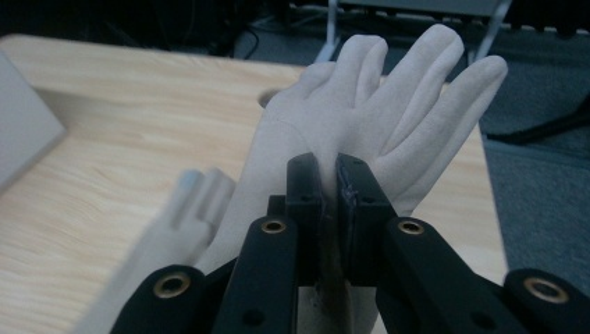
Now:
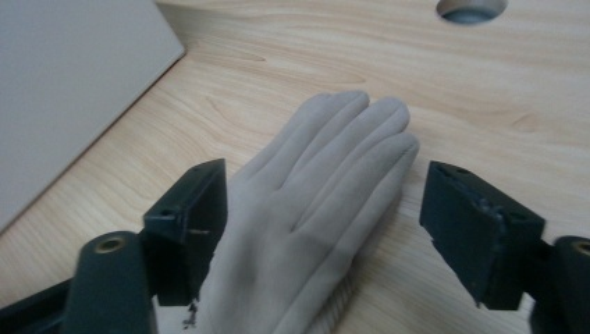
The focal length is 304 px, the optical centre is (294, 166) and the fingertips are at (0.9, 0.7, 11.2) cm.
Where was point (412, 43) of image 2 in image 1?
[246, 123]
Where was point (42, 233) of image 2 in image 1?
out of view
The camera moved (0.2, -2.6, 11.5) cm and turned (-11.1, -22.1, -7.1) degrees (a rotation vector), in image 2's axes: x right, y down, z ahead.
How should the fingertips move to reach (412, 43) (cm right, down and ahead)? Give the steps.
In image 1: (246, 123)
Lens distortion: small
With the camera's turn undone = (246, 123) rotated by (11.1, 22.1, 7.1) degrees = (376, 60)
Parallax in x = 376 - 412 = -36 px
Pixels from centre = 376 - 294 = 82 px
Depth = (focal length * move right - pixels from centre * move ahead) / parallax = (304 * 0.2 - 82 * 11.5) / (-36) = (60.8 - 943) / (-36) = -882.2 / (-36) = 24.5 cm
Right of the camera = (x - centre x) * depth / focal length = (412 - 294) * 24.5 / 304 = 9.5 cm
Down from the camera = (y - centre y) * depth / focal length = (43 - 166) * 24.5 / 304 = -9.9 cm
From the fingertips = (right, down, depth) - fingertips = (9.5, -9.9, 24.5) - (0.9, 0.7, 11.2) = (8.6, -10.6, 13.3) cm
Between the fingers? no
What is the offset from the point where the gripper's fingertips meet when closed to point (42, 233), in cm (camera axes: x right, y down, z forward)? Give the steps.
In image 1: out of view, so can't triangulate
Depth by eye ~ 23.2 cm
Right of the camera ~ -19.5 cm
Down from the camera ~ 5.1 cm
From the fingertips = (right, down, depth) - fingertips = (-19.5, 5.1, 23.2) - (0.9, 0.7, 11.2) = (-20.4, 4.4, 12.0) cm
Between the fingers? no
